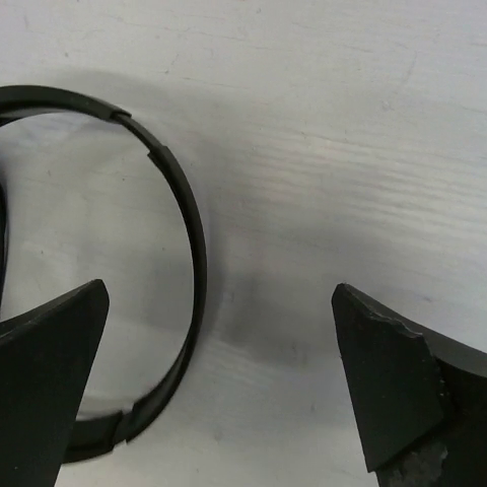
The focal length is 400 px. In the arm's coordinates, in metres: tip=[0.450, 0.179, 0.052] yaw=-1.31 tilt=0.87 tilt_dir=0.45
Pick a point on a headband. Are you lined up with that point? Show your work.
Headband: at (190, 218)
Going straight down, the gripper lands at: (235, 283)
Offset right in the image ≈ -0.019 m
Offset up in the image ≈ 0.029 m
Image right, in the arm's axes = (cos(yaw), sin(yaw)) = (cos(-1.31), sin(-1.31)) = (0.258, -0.966)
Image up, in the arm's axes = (-sin(yaw), cos(yaw)) = (0.966, 0.258)
Move = offset right × image right + offset up × image up = -0.019 × (0.258, -0.966) + 0.029 × (0.966, 0.258) = (0.023, 0.026) m
Goal = tip + move = (0.450, 0.179) + (0.023, 0.026) = (0.473, 0.205) m
Distance to move = √(0.023² + 0.026²) = 0.035 m
Lined up (within 0.02 m)? 0.035 ≥ 0.02, so no
